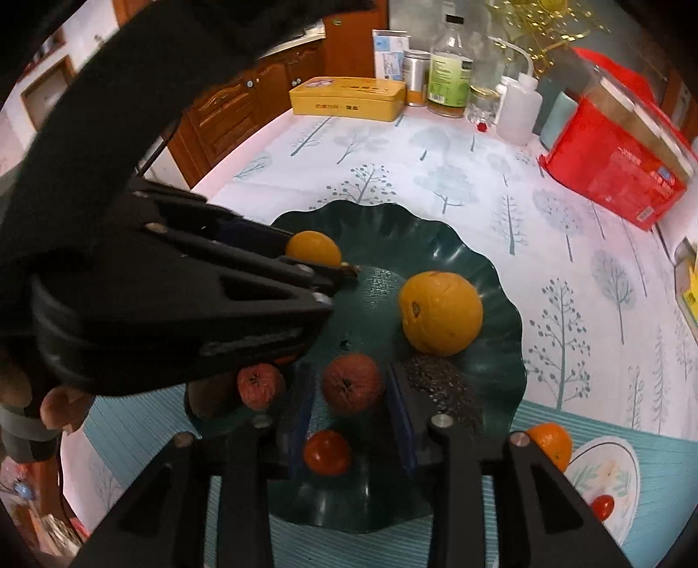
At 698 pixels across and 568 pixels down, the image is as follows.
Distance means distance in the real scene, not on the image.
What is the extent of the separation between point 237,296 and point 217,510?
0.179 m

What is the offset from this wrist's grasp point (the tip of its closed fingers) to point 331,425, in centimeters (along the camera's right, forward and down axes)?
(-1.3, 2.9, 4.4)

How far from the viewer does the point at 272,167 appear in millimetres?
297

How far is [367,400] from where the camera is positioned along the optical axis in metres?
0.109

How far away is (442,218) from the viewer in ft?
0.792

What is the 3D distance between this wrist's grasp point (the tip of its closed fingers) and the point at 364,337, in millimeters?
56

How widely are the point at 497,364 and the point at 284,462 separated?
5.92 inches

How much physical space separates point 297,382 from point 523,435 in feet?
0.288

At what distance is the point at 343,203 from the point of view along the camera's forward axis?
21.6 centimetres

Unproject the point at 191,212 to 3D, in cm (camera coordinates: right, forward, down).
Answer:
(-7.8, 10.9, -4.3)

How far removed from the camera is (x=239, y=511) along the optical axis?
0.043 meters

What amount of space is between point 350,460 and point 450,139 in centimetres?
40.3

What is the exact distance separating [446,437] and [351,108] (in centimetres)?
43.9

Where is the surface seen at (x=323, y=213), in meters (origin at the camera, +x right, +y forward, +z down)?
(-0.023, 0.217, -0.074)

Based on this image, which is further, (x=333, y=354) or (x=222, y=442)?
(x=333, y=354)

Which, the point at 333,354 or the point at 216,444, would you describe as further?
the point at 333,354

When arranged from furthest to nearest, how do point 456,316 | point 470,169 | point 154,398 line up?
point 470,169
point 154,398
point 456,316

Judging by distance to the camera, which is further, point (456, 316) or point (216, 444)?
point (456, 316)

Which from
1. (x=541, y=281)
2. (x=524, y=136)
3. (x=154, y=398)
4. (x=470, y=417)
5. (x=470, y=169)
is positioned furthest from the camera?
(x=524, y=136)

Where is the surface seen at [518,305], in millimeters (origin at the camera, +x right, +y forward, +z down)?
(143, 195, 4)

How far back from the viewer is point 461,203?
251 millimetres

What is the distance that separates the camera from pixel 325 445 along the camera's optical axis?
13.4cm

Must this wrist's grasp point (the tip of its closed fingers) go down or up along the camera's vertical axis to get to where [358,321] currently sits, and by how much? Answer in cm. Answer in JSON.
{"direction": "up", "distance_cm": 2.2}

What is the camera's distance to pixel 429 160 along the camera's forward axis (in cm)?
28.9

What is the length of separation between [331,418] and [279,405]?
0.268ft

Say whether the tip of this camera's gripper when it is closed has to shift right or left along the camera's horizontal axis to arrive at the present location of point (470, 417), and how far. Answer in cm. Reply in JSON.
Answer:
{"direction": "right", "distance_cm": 5.7}

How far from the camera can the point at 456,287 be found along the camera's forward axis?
0.147 metres
